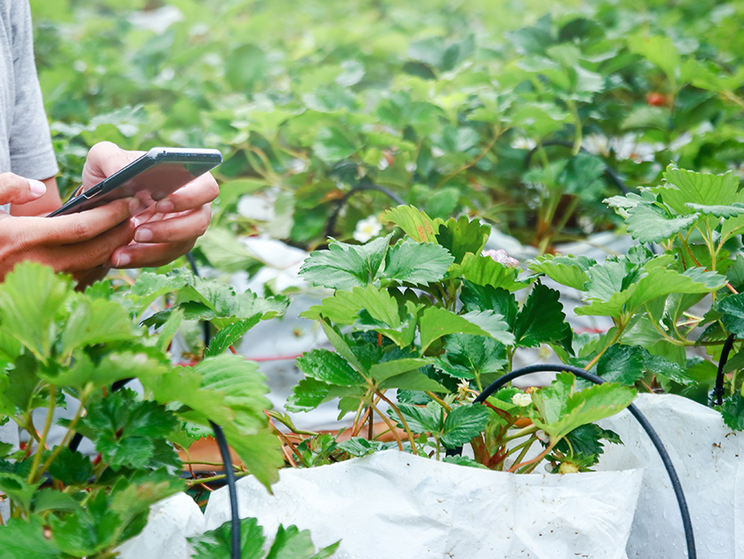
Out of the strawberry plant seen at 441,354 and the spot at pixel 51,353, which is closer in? The spot at pixel 51,353
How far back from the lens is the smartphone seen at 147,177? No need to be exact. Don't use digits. Sixty-nine centimetres
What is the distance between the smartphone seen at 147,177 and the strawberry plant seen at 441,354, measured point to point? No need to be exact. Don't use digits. Twenty-five centimetres
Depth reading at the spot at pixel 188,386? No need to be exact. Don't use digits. Forty-eight centimetres
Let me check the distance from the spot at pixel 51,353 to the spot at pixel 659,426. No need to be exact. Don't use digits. Forty-two centimetres
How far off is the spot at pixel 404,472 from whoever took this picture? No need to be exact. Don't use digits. Fifty-seven centimetres
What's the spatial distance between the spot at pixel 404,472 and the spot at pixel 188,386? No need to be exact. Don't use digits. Seventeen centimetres
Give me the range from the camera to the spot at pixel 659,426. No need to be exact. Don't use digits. Sixty-three centimetres
